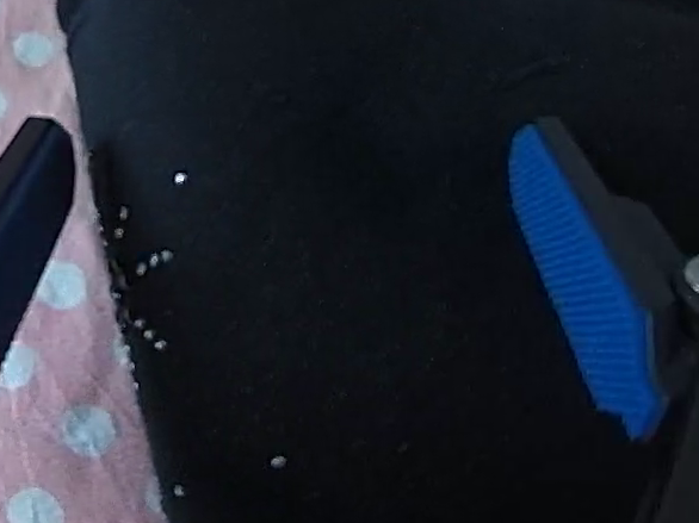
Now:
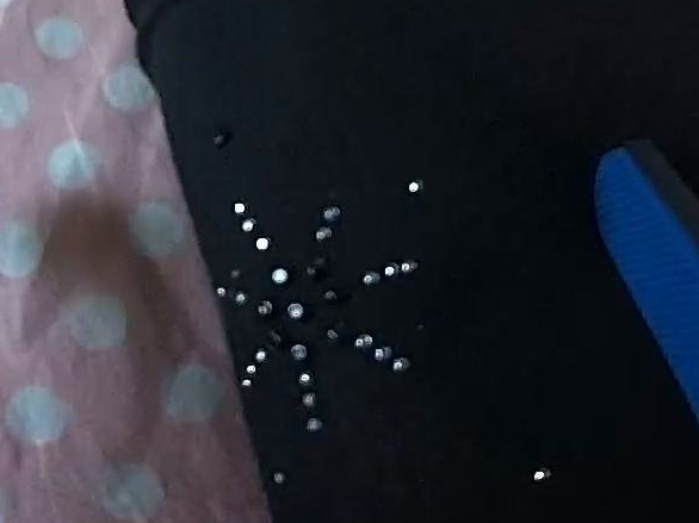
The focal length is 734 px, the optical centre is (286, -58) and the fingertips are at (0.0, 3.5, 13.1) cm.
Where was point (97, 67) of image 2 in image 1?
[64, 75]
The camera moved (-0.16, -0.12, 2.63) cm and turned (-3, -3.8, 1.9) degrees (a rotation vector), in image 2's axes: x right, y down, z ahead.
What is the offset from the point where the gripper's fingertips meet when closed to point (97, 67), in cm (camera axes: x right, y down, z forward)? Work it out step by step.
Same point in image 1: (64, 75)
Lens distortion: too large to triangulate
Depth by eye ≈ 14.2 cm
Right of the camera ≈ -3.8 cm
Down from the camera ≈ 2.5 cm
Offset = (right, down, depth) - fingertips = (-3.8, 2.5, 14.2) - (0.0, 3.5, 13.1) = (-3.8, -1.0, 1.1) cm
Would the fingertips close on that exact spot? maybe
